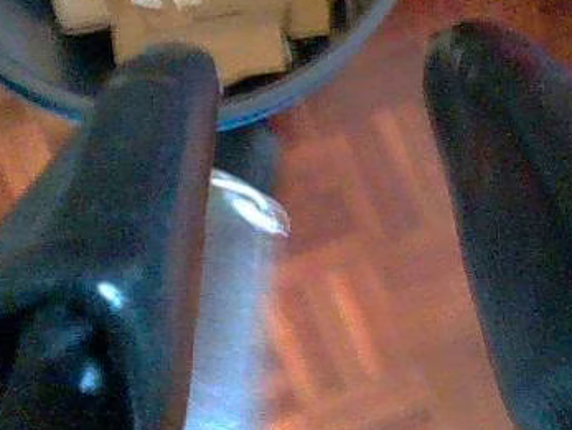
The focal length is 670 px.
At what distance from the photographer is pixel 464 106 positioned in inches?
3.19

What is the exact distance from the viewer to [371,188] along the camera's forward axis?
0.65 metres

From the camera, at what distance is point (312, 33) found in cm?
43.2

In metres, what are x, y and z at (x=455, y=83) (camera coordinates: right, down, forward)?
(0.022, -0.017, 0.084)

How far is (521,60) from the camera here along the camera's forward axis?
0.246 feet

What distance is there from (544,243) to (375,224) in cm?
60.0

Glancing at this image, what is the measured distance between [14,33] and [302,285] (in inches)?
14.09

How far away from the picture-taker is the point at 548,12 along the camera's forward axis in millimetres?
632

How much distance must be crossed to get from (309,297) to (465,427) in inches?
8.51

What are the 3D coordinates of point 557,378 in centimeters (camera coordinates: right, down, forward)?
(2.6, 1.5, 6.3)

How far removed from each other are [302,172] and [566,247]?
0.59 m

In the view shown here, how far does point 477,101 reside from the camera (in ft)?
0.25

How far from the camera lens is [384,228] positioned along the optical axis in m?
0.66

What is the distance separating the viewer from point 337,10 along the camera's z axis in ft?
1.45

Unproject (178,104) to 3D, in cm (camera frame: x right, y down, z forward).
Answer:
(-1.2, -1.2, 7.4)

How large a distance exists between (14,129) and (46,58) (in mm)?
217

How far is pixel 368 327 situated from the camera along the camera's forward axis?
0.67m

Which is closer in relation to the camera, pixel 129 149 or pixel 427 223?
pixel 129 149

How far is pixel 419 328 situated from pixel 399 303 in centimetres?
3.3

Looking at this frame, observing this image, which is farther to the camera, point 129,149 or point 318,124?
point 318,124

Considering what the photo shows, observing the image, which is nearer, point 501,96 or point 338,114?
point 501,96
